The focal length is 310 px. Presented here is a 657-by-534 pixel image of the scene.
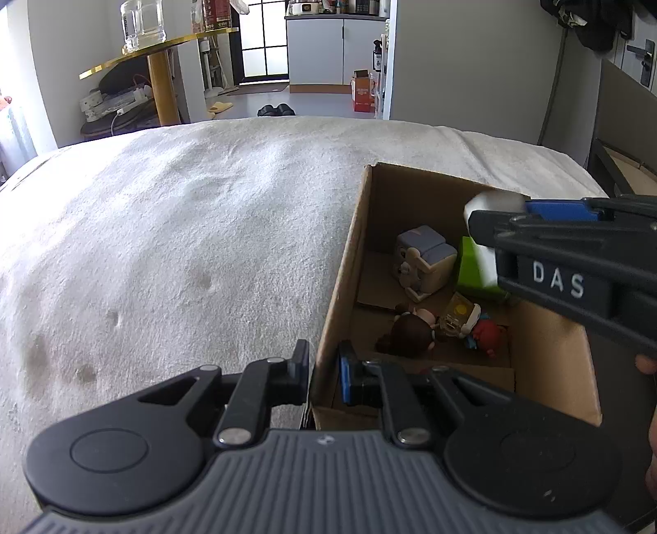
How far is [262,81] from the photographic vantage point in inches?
102.82

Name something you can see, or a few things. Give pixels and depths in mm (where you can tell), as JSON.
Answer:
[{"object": "white blanket", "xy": [184, 246], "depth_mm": 304}, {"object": "small white box", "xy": [478, 207]}, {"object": "green block", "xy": [472, 270], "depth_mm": 218}, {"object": "open cardboard box", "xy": [350, 268]}, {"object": "brown-haired doll", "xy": [410, 333], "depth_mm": 199}, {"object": "grey-beige toy", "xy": [425, 258], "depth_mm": 218}]

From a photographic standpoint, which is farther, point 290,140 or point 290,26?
point 290,26

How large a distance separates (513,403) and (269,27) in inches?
127.04

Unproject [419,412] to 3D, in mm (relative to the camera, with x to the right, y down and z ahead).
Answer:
(24, 35, 68)

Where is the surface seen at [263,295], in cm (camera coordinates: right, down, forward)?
(-5.0, 2.0, 25.6)

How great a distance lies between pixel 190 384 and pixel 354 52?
8.640ft

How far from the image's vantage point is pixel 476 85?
3.753 ft

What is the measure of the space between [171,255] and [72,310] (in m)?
0.134

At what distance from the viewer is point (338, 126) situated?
0.568 meters

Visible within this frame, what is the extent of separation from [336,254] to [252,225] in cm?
10.4

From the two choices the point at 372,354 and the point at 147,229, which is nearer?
the point at 372,354

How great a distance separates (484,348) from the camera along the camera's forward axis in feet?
0.643

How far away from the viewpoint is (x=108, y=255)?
305mm

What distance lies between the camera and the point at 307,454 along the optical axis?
0.177 feet

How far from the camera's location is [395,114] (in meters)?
1.341

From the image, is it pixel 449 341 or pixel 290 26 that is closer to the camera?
pixel 449 341

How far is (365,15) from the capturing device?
5.746ft
